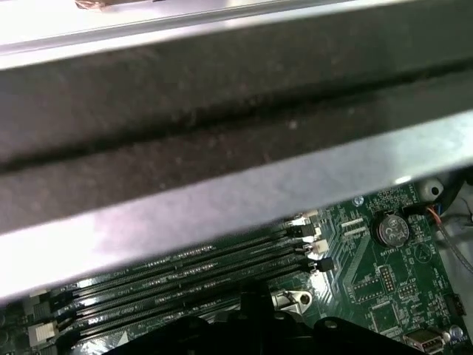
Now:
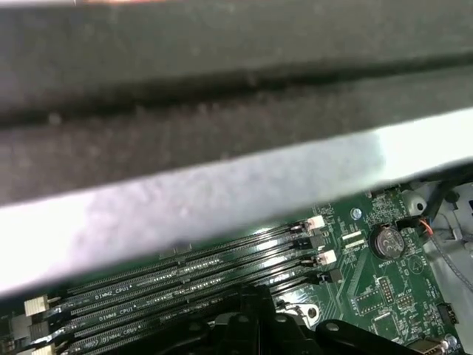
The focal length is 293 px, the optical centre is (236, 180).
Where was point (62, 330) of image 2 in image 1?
[67, 308]
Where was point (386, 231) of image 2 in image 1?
[390, 218]
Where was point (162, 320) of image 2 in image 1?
[157, 302]
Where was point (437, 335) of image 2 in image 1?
[441, 325]
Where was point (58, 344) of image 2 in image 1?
[61, 320]
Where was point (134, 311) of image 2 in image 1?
[131, 293]
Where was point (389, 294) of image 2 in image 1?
[390, 283]
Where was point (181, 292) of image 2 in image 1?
[174, 277]
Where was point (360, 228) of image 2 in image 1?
[362, 214]
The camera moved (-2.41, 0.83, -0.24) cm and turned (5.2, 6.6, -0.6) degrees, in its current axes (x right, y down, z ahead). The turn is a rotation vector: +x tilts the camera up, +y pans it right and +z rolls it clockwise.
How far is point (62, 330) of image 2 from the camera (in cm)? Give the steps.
Match in image 1: (67, 308)
Lens distortion: small
With the camera's turn undone = (67, 308) rotated by (-5.2, -6.6, 0.6) degrees = (7, 351)
Disparity in x = 7 - 62 = -55 px
Pixels from centre = 7 - 236 = -229 px
Depth = (focal length * move right - pixels from centre * move ahead) / disparity = (293 * (-2.41) - (-229) * (-0.24)) / (-55) = (-706.13 - 54.96) / (-55) = -761.09 / (-55) = 13.8 cm
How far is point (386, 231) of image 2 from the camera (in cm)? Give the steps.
Match in image 1: (390, 218)
Lens distortion: small
With the camera's turn undone = (390, 218) rotated by (-5.2, -6.6, 0.6) degrees = (351, 244)
Disparity in x = 351 - 386 = -35 px
Pixels from centre = 351 - 236 = 115 px
Depth = (focal length * move right - pixels from centre * move ahead) / disparity = (293 * (-2.41) - 115 * (-0.24)) / (-35) = (-706.13 - (-27.6)) / (-35) = -678.53 / (-35) = 19.4 cm
